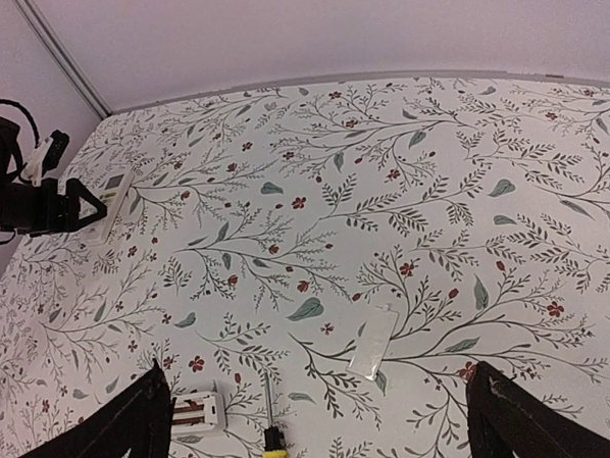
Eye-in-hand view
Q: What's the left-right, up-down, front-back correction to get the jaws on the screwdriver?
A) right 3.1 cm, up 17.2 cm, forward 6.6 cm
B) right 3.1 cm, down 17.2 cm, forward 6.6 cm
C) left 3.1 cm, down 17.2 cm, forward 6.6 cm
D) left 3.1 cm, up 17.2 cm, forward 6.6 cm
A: C) left 3.1 cm, down 17.2 cm, forward 6.6 cm
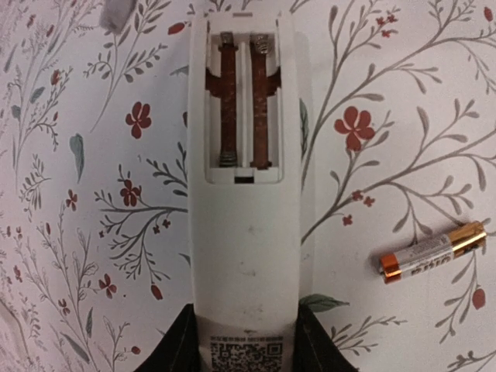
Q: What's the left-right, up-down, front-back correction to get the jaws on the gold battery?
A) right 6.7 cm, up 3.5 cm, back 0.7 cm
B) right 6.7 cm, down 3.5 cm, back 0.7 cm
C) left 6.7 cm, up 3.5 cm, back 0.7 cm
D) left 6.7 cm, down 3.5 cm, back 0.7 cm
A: A) right 6.7 cm, up 3.5 cm, back 0.7 cm
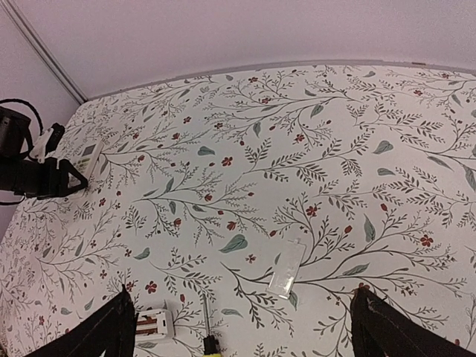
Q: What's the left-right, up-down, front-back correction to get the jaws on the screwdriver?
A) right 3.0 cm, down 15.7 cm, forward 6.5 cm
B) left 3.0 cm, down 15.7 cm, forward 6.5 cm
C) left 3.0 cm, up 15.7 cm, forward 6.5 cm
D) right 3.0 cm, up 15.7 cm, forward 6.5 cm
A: B) left 3.0 cm, down 15.7 cm, forward 6.5 cm
